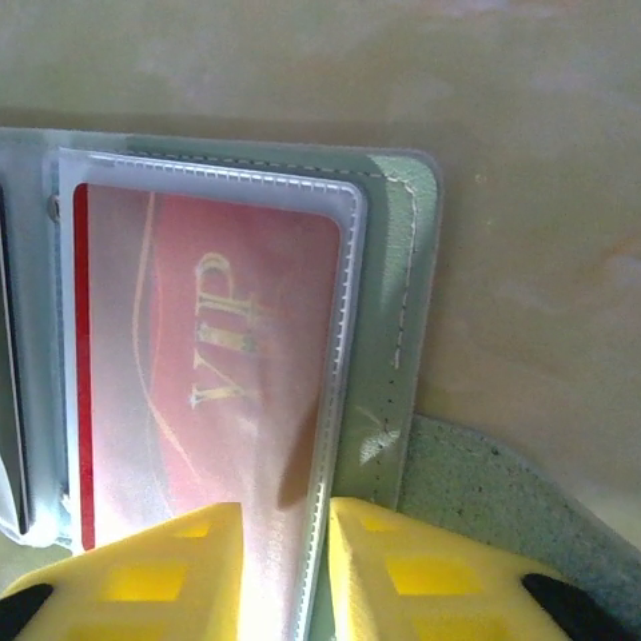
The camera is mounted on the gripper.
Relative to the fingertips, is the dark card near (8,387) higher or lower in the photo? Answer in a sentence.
In the photo, the dark card near (8,387) appears higher than the fingertips.
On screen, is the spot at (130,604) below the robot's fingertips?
Yes.
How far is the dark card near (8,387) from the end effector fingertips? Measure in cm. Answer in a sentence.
The distance from the fingertips to the dark card near (8,387) is 7.1cm.
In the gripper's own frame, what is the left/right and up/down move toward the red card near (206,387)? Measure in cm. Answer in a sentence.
To line the gripper up with the red card near (206,387) in its own frame, it should move 1.4cm to the left and 2.1cm up.
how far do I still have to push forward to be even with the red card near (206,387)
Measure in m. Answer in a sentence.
Moving straight along its axis, the tool tip reaches the level of the red card near (206,387) after 0.012m.
